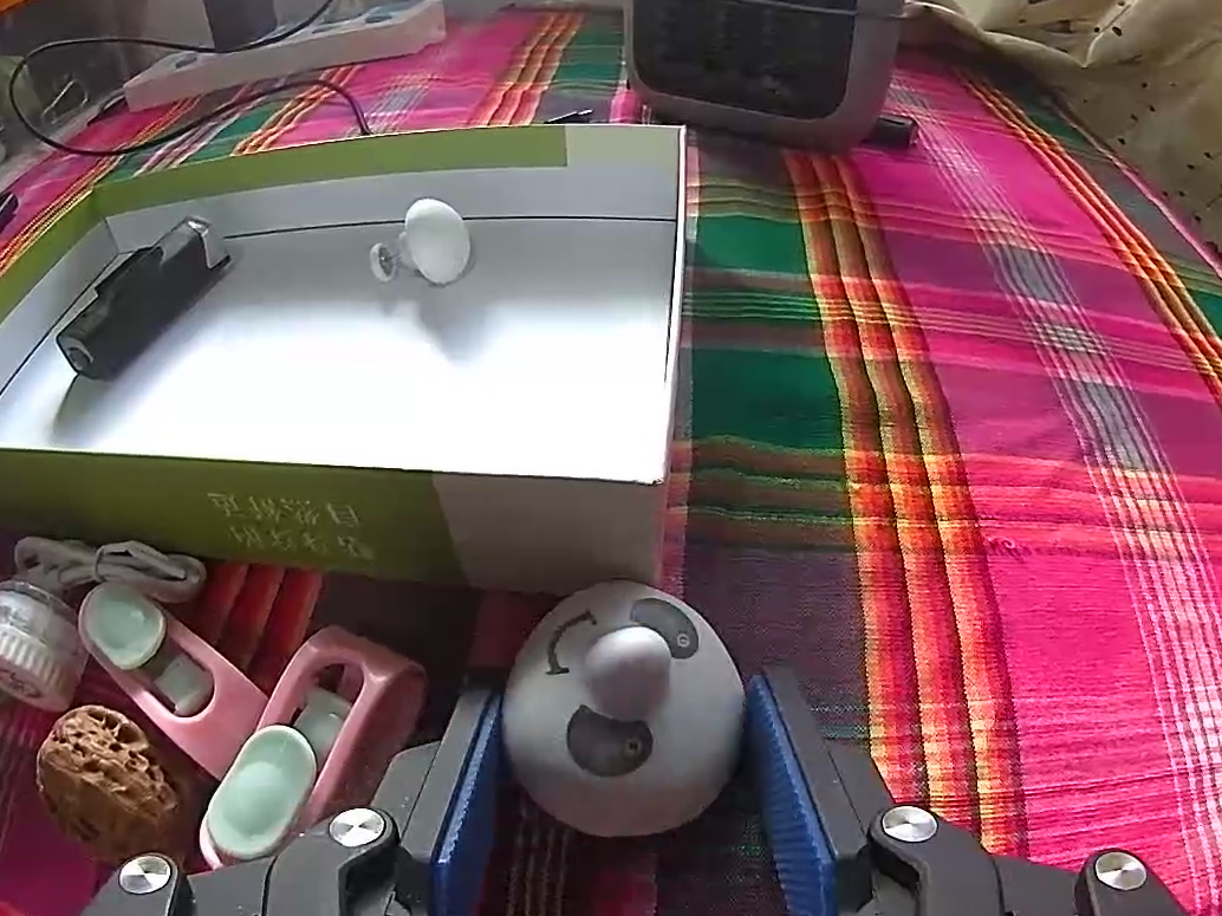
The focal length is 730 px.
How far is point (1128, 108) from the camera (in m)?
0.49
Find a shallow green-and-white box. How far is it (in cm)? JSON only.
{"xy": [336, 418], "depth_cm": 17.4}
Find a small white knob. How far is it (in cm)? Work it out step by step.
Pixel: (625, 669)
Edges: (621, 628), (638, 718)
Span in pixels = √((638 − 621)² + (718 − 628)²) = 92 px
Actual span ≈ 1.4 cm
Depth = focal length × actual span ÷ span in pixels = 730 × 1.4 ÷ 92 = 11.1 cm
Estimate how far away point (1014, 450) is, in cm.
16.6
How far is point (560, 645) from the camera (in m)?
0.11
